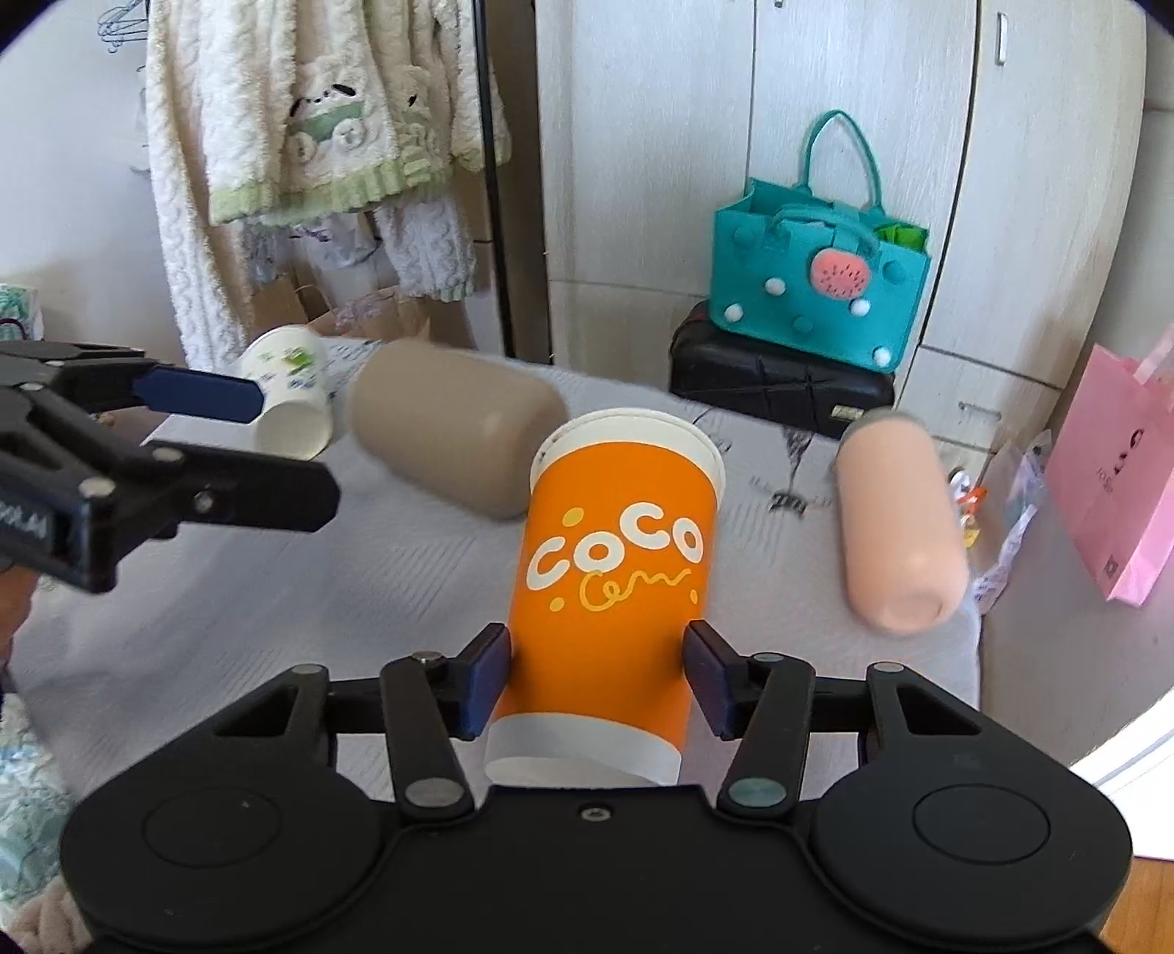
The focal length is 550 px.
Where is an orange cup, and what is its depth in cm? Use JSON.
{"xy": [625, 485], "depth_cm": 15.1}
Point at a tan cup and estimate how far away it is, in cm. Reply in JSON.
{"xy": [907, 568], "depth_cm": 21.2}
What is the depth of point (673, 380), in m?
0.829
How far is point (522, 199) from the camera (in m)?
1.053
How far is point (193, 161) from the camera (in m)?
0.595
